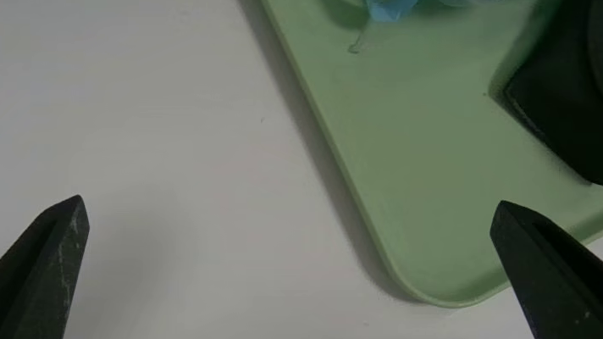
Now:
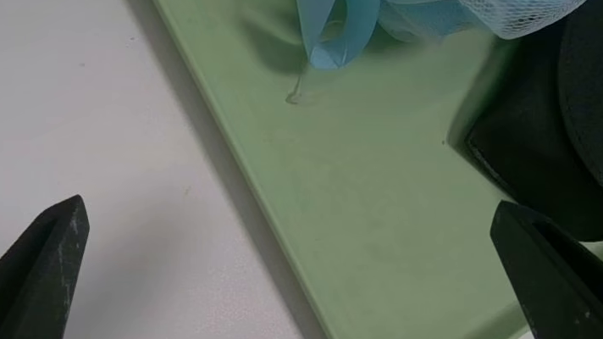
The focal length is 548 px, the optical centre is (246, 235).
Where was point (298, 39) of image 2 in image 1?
[361, 0]
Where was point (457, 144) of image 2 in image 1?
[497, 95]
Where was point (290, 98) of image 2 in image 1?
[352, 48]
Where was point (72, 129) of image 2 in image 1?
[173, 64]
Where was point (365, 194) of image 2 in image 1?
[414, 133]
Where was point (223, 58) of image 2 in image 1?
[297, 14]
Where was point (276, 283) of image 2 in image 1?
[335, 202]
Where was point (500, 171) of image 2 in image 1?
[535, 119]
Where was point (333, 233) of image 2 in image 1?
[385, 163]
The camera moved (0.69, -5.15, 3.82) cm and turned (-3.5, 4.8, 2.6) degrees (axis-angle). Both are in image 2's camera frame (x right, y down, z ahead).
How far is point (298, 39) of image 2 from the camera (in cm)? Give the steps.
Match in image 1: (361, 0)
Lens distortion: small
Without the rotation = (361, 0) rotated by (3.5, -4.8, -2.6) degrees = (305, -41)
Disparity in y = -41 - 39 = -80 px
Pixels from centre = -41 - 235 = -276 px
Depth = (focal length * move down - pixels from centre * move ahead) / disparity = (548 * (-5.15) - (-276) * 3.82) / (-80) = (-2822.2 - (-1054.32)) / (-80) = -1767.88 / (-80) = 22.1 cm
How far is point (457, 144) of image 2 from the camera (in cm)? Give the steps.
Match in image 1: (497, 95)
Lens distortion: small
Without the rotation = (497, 95) rotated by (3.5, -4.8, -2.6) degrees = (440, 54)
Disparity in y = 54 - 144 = -90 px
Pixels from centre = 54 - 235 = -181 px
Depth = (focal length * move down - pixels from centre * move ahead) / disparity = (548 * (-5.15) - (-181) * 3.82) / (-90) = (-2822.2 - (-691.42)) / (-90) = -2130.78 / (-90) = 23.7 cm
